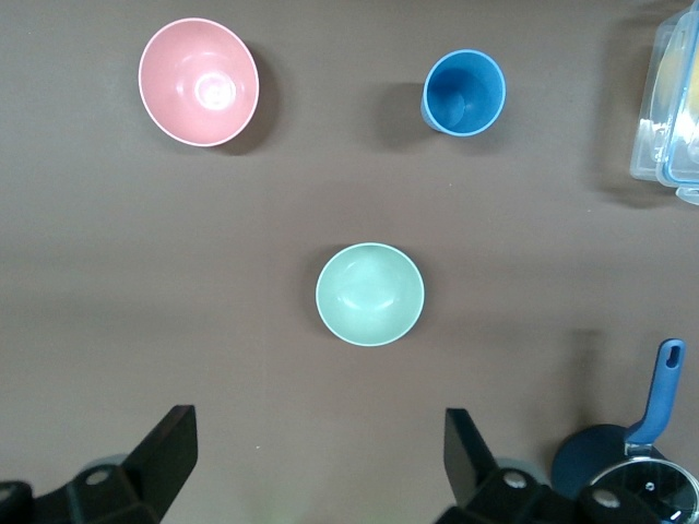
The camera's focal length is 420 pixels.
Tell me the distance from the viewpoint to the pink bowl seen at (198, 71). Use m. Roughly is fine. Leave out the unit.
0.50
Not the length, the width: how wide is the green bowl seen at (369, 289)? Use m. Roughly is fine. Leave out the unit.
0.14
